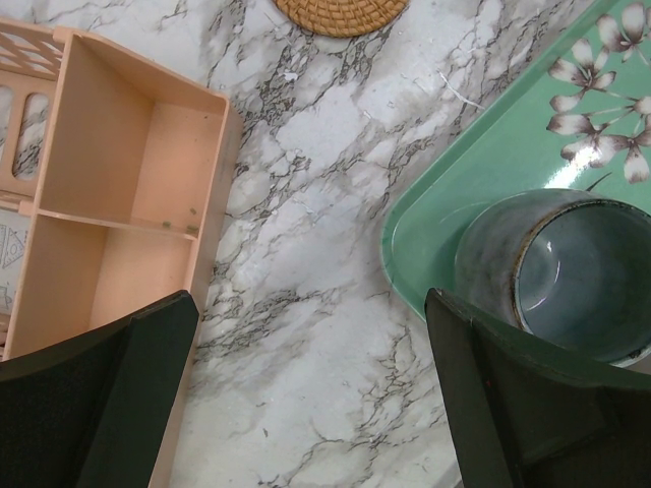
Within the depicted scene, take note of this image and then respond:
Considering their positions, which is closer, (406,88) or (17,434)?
(17,434)

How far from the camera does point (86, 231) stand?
22.0 centimetres

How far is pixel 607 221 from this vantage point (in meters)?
0.197

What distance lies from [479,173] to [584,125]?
7.7 centimetres

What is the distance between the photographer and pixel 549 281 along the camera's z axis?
0.257 metres

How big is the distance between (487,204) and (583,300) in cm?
8.2

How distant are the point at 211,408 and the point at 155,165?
0.169m

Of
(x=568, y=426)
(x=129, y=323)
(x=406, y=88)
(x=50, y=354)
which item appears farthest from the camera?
(x=406, y=88)

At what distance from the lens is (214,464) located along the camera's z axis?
27.2 cm

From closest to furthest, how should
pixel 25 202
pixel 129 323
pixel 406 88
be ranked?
1. pixel 129 323
2. pixel 25 202
3. pixel 406 88

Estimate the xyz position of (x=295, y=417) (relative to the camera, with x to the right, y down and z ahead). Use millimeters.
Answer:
(-23, 115, 272)

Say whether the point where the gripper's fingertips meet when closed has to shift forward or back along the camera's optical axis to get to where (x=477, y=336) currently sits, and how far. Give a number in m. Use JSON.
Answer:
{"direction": "back", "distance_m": 0.048}

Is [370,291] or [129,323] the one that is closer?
[129,323]

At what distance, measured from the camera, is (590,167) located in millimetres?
264

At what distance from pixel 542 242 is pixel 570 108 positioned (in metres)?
0.093

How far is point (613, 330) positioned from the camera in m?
0.205

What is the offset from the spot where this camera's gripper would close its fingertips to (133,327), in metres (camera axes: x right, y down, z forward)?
(-0.044, 0.002, -0.046)

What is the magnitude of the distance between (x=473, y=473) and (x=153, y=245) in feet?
0.697

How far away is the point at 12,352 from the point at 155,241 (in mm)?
91

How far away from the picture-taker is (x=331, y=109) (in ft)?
0.874

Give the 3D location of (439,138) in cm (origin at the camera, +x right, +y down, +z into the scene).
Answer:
(7.4, -7.4, 26.8)

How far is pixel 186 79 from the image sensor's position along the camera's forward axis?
0.211 m

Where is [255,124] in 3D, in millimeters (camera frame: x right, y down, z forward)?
(-49, -84, 266)

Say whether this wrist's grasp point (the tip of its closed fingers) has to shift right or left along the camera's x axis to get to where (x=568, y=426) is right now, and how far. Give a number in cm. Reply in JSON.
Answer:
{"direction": "right", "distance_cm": 4.6}

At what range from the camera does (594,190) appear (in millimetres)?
265

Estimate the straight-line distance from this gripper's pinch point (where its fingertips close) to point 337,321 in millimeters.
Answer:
126

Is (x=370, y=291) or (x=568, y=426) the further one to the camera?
(x=370, y=291)
